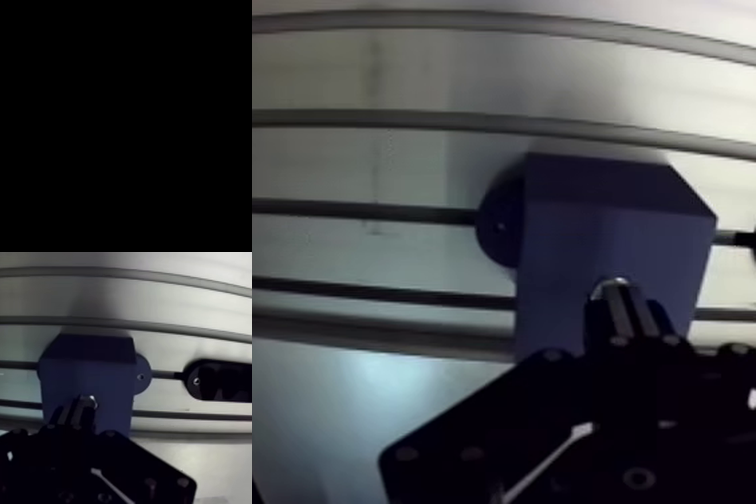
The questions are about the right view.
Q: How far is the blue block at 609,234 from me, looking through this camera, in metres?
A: 0.19m, roughly.
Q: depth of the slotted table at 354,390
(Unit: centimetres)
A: The depth is 31cm.
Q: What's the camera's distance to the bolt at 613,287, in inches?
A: Depth: 7in.
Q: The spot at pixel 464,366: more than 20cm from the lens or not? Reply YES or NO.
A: YES
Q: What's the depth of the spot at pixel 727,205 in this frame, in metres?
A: Approximately 0.26m.
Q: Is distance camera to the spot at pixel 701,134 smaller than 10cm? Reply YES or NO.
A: NO
